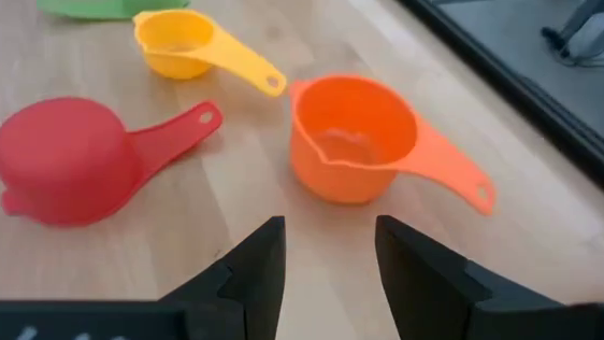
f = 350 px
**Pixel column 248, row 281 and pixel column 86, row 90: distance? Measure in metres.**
about 0.278 metres

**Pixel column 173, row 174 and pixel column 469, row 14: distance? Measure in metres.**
about 2.571 metres

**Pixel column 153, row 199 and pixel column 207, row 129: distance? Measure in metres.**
about 0.062 metres

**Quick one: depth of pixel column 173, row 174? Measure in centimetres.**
about 23.9 centimetres

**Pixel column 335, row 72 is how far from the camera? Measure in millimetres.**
about 335 millimetres

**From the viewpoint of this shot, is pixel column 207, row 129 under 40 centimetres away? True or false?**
true

